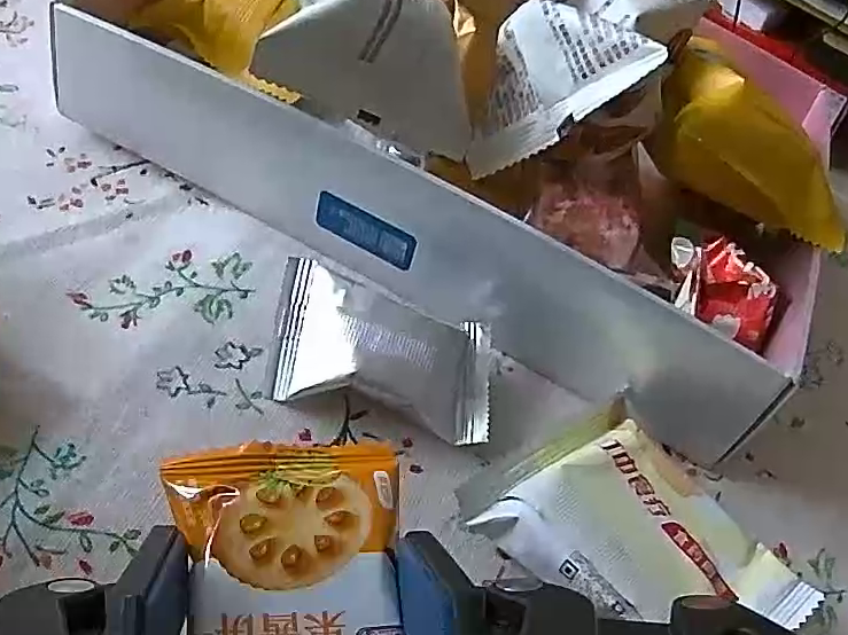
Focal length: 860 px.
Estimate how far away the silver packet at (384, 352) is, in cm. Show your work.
Real span ≈ 6.0 cm
Edge pixels: (276, 326), (489, 378)
Span in the image = √((489 - 276)² + (378 - 326)²) = 219 px
Depth = focal length × real span / span in the image = 860 × 6.0 / 219 = 23.6 cm
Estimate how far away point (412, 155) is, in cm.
26.5
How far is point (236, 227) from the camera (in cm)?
26.8
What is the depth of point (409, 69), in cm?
24.4
